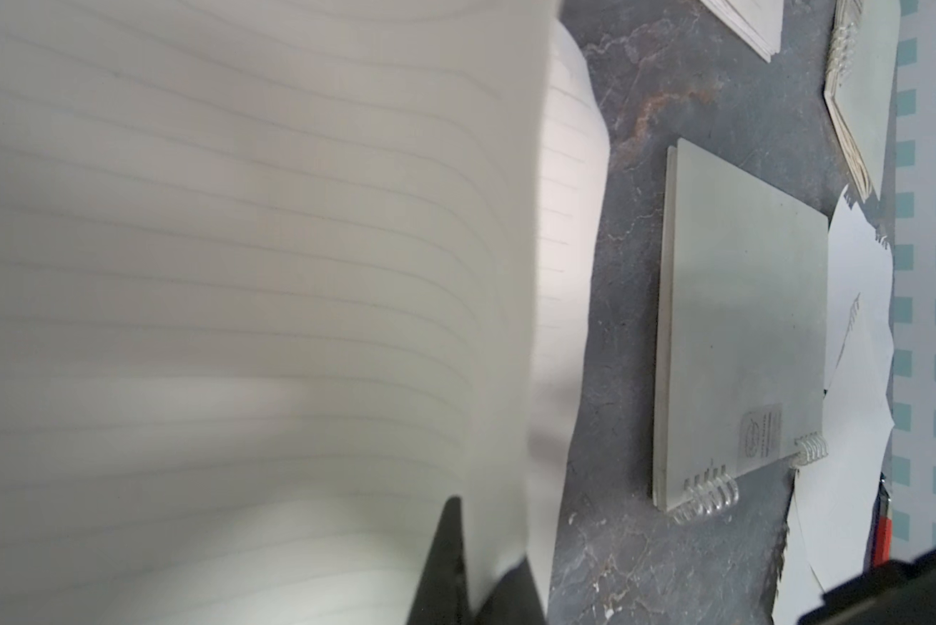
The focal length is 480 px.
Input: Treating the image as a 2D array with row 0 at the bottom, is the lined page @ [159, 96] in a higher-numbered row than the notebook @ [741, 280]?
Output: yes
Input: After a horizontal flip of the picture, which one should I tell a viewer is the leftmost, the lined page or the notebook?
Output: the notebook
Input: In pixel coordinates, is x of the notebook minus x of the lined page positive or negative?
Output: positive
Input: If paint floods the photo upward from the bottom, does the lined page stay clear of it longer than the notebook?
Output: yes
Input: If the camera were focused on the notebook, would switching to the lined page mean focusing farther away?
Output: no
